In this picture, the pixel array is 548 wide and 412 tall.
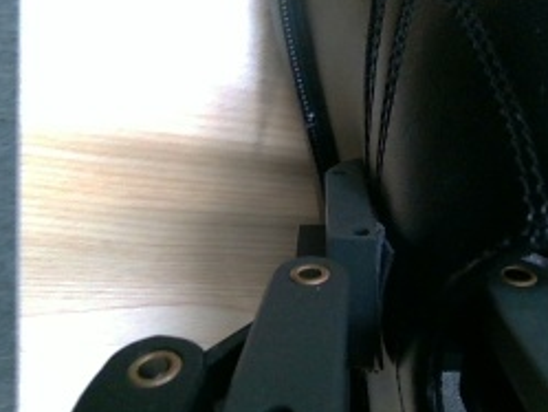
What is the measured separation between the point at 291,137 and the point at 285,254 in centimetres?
4.2

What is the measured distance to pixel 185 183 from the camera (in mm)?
167

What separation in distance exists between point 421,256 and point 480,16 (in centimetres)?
4.0

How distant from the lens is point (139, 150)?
0.532 ft

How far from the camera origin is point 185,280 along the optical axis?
0.567 feet

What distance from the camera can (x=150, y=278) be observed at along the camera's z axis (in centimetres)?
17.0

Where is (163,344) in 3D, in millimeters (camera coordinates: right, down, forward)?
(-14, 18, 66)

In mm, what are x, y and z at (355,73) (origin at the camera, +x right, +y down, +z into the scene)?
(18, -30, 105)

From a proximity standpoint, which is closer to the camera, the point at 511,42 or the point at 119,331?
the point at 511,42

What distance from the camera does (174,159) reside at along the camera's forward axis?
0.17 m

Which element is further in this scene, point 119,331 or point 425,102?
point 119,331

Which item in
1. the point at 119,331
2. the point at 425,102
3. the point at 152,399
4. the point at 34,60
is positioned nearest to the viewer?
the point at 152,399

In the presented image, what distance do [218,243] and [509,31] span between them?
0.13 m

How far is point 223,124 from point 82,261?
2.53 inches

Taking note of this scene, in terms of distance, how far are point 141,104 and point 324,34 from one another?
0.218ft

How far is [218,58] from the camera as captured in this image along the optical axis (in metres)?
0.16

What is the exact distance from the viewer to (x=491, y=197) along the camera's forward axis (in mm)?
68

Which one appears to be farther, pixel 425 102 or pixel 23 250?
pixel 23 250

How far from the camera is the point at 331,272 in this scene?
0.08m

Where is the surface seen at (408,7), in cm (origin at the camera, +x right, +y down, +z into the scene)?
(2.4, -3.5, 8.1)

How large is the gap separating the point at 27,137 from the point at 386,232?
119mm

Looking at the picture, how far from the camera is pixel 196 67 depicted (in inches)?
6.31

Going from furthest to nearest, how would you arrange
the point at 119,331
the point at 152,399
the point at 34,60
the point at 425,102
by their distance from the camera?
1. the point at 119,331
2. the point at 34,60
3. the point at 425,102
4. the point at 152,399
